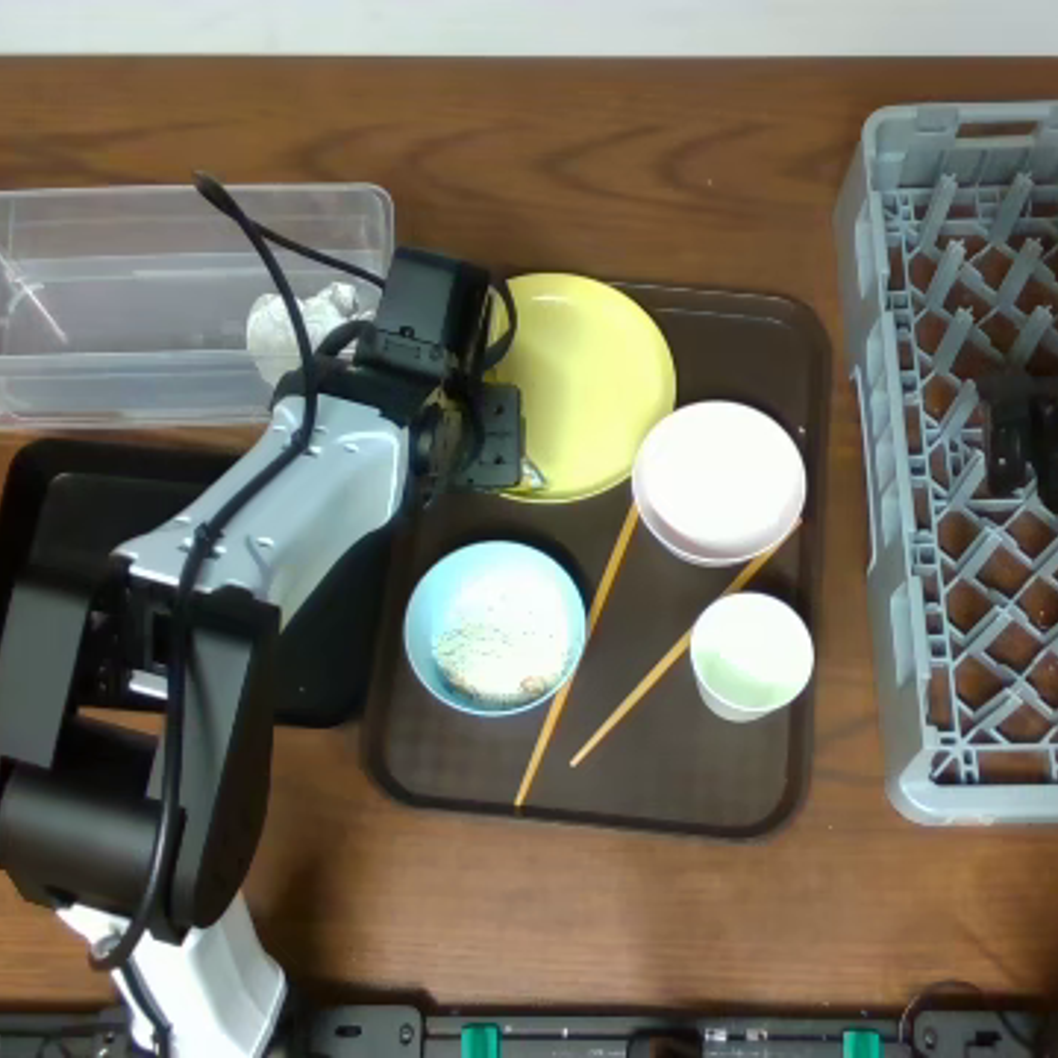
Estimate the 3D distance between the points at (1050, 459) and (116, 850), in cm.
47.7
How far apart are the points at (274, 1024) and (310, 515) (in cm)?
29.5
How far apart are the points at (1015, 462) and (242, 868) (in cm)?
43.7
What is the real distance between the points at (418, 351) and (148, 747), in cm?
29.0
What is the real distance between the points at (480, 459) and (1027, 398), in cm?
33.0
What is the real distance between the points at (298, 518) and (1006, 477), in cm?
38.2
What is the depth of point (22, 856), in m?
0.485
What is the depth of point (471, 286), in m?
0.739
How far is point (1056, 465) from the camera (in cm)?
68.5
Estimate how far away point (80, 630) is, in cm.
47.5
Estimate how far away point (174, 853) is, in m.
0.479
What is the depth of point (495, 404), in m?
0.837
